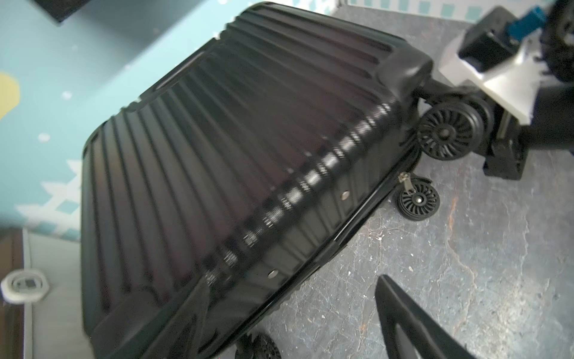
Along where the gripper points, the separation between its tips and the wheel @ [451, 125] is 4.6 inches.
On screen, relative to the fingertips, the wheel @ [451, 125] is higher.
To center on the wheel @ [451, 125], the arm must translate right.
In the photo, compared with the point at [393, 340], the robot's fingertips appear higher.
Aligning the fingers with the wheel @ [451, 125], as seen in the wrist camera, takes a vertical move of 1.7 inches up.
